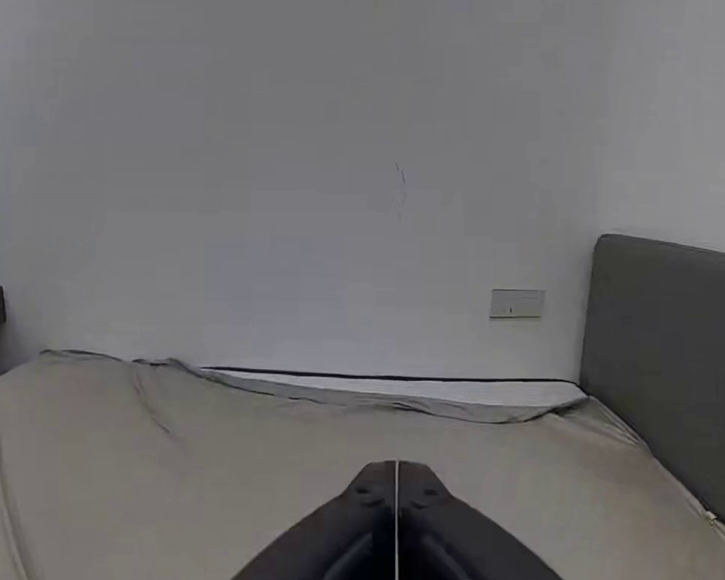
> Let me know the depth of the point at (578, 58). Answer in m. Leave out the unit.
1.11
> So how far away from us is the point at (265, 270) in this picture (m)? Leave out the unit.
1.33
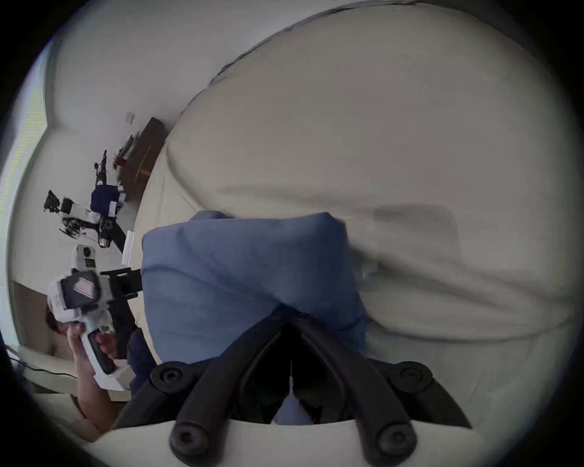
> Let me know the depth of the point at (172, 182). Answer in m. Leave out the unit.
0.37
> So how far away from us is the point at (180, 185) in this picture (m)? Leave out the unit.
0.31
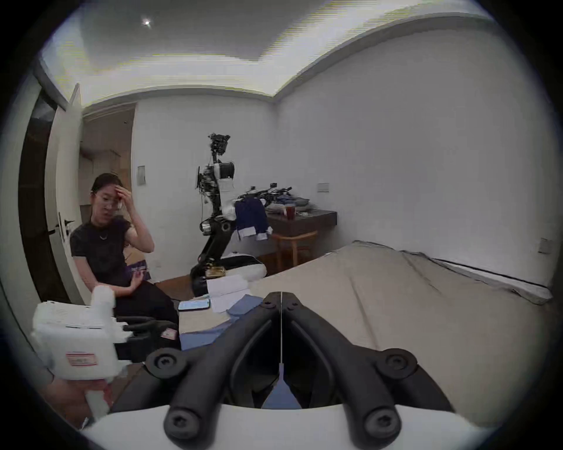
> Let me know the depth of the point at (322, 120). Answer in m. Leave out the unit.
1.51
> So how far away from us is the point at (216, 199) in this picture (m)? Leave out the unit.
1.29
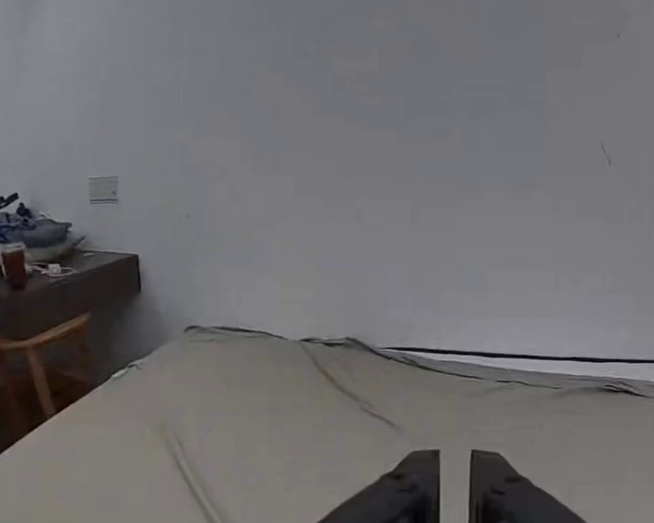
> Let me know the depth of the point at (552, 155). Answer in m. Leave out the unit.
1.07
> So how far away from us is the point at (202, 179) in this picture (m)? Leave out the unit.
1.45
